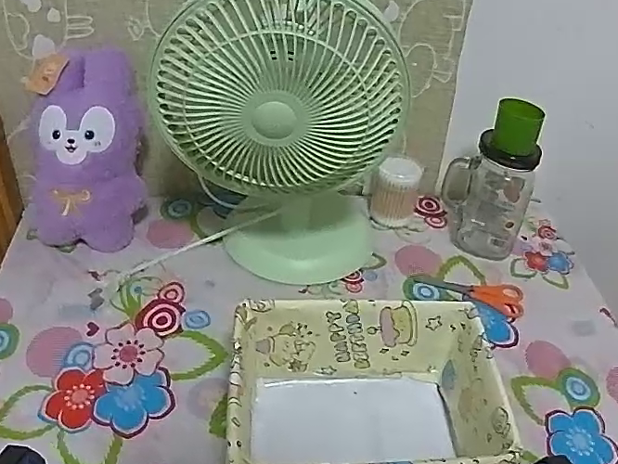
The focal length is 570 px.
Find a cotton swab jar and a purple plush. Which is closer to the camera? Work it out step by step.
Cotton swab jar: pixel (394, 190), depth ~ 65.8 cm
Purple plush: pixel (88, 158), depth ~ 57.7 cm
Compare the depths: 57.7 < 65.8
Answer: purple plush
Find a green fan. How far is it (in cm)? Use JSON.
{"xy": [284, 122], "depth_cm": 43.7}
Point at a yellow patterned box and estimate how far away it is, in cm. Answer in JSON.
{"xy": [367, 436], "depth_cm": 46.3}
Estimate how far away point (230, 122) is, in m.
0.45
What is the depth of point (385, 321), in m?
0.46
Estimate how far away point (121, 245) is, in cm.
64.2
